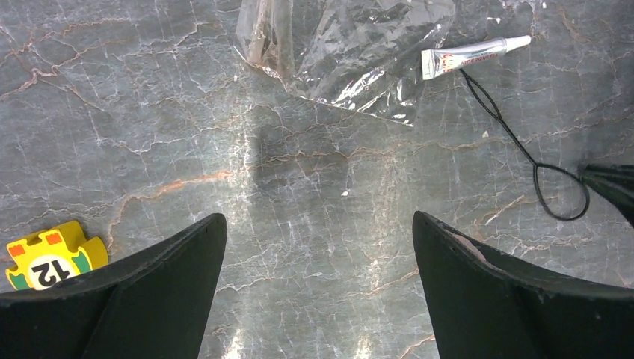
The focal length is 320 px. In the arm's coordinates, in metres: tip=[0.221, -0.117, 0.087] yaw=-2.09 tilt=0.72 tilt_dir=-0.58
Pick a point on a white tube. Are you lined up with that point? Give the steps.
White tube: pixel (443, 60)
Going straight down, the gripper lands at: (312, 188)
Gap right in the image ~ 0.085 m
Gap up in the image ~ 0.084 m
Image right, in the arm's axes = (cos(yaw), sin(yaw)) = (cos(-2.09), sin(-2.09)) = (-0.496, -0.868)
Image up, in the arm's axes = (-sin(yaw), cos(yaw)) = (0.868, -0.496)
Move = gap right * image right + gap up * image up = 0.085 * (-0.496, -0.868) + 0.084 * (0.868, -0.496) = (0.031, -0.115) m
New position = tip + move = (0.221, -0.117) + (0.031, -0.115) = (0.252, -0.232) m
Length of the move = sqrt(0.031**2 + (-0.115)**2) = 0.119 m
Lined up (within 0.02 m)? 0.119 >= 0.02, so no
